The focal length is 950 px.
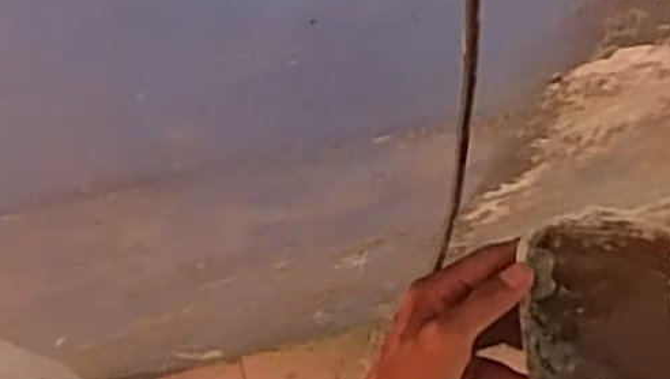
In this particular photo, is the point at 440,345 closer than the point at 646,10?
Yes

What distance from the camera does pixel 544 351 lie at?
554 mm

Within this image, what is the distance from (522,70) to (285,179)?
0.740 ft

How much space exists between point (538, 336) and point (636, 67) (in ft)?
0.992

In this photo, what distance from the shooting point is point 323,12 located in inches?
22.21

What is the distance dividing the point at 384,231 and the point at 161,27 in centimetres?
54.3

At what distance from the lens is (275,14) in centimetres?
55.2

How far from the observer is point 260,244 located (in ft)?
3.174

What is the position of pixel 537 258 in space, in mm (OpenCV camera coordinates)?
(122, 41, 574)

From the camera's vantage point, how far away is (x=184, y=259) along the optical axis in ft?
3.147

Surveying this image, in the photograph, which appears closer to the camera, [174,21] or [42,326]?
[174,21]

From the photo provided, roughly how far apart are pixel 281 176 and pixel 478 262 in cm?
27.4

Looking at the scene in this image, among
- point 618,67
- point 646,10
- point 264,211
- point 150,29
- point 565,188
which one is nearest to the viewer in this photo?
point 150,29

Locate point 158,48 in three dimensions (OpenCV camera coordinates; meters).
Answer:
(-0.102, -0.082, 0.549)

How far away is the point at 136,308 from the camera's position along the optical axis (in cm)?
111.3

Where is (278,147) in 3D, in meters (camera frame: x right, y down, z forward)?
(-0.045, -0.033, 0.749)

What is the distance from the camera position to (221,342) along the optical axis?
1.379 meters

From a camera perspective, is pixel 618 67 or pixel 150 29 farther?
pixel 618 67

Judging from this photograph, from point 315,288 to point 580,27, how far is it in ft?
1.981

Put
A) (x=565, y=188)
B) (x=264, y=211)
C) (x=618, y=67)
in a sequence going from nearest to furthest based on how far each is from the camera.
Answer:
(x=618, y=67) → (x=264, y=211) → (x=565, y=188)

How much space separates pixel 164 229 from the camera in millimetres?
872

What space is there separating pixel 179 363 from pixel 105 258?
1.736 ft

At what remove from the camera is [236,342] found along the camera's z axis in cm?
139.5
